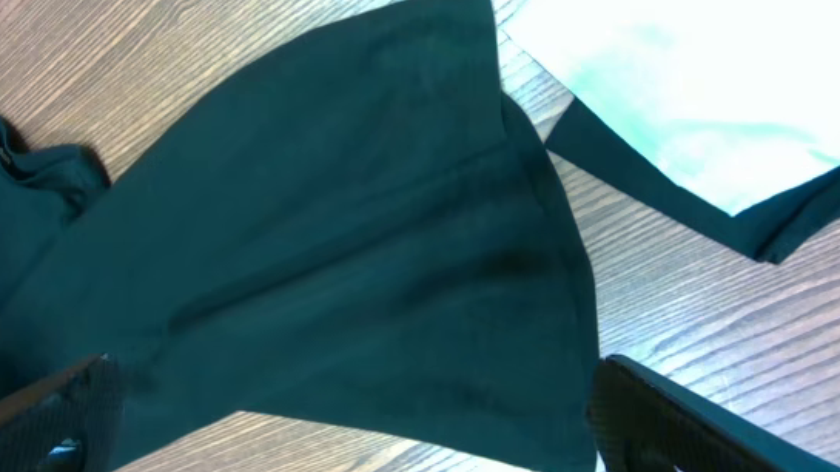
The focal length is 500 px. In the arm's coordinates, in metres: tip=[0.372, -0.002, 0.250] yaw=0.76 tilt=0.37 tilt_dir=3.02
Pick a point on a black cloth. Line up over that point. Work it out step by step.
Black cloth: pixel (765, 232)
Where the gripper would land: (444, 196)
Error right in the picture: about 0.188 m
Error up in the picture: about -0.013 m
Picture right, in the arm's axes = (cos(yaw), sin(yaw)) = (cos(0.76), sin(0.76)) = (0.725, 0.689)
Picture up, in the arm's axes = (-sin(yaw), cos(yaw)) = (-0.689, 0.725)
Move = error right * picture right + error up * picture up = 0.188 * (0.725, 0.689) + (-0.013) * (-0.689, 0.725) = (0.145, 0.120) m
Target = tip + move = (0.372, -0.002) + (0.145, 0.120) = (0.517, 0.118) m
Length of the move = sqrt(0.145^2 + 0.120^2) = 0.188 m
Already lined up (within 0.02 m)? 0.188 >= 0.02, so no
